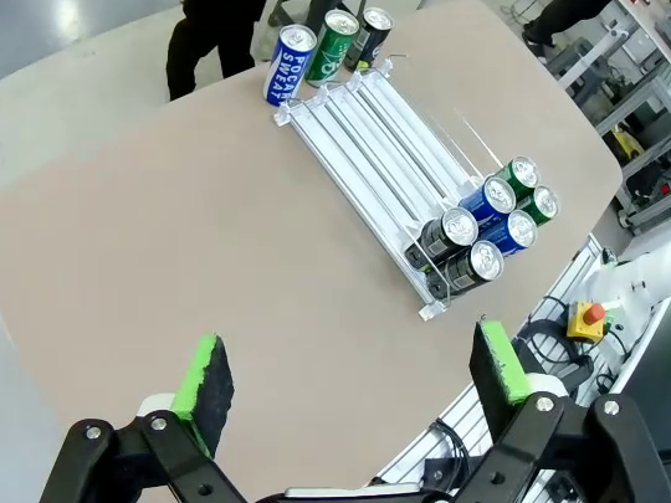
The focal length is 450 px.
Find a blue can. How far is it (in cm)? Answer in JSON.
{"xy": [296, 44], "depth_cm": 58.6}
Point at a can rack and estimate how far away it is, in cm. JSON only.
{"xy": [393, 168], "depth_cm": 69.8}
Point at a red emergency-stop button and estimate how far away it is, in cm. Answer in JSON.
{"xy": [594, 313], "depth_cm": 78.3}
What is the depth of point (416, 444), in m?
0.683
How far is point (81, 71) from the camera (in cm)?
159.6
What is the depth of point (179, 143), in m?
0.616
